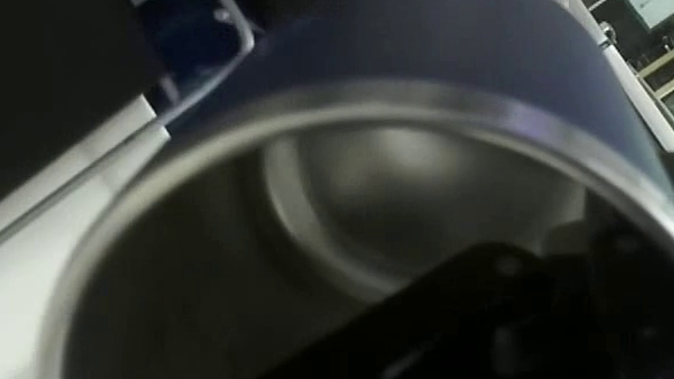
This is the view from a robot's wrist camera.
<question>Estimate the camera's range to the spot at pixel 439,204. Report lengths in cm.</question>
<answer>approximately 20.2 centimeters</answer>
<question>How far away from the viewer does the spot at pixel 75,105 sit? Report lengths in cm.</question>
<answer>approximately 33.8 centimeters</answer>
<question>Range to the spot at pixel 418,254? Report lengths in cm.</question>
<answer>approximately 20.8 centimeters</answer>
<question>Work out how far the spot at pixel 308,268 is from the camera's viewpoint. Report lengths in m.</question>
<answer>approximately 0.200 meters</answer>
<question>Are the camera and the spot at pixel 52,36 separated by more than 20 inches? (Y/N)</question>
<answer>N</answer>
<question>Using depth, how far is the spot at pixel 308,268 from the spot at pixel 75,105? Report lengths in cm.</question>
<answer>approximately 17.3 centimeters</answer>
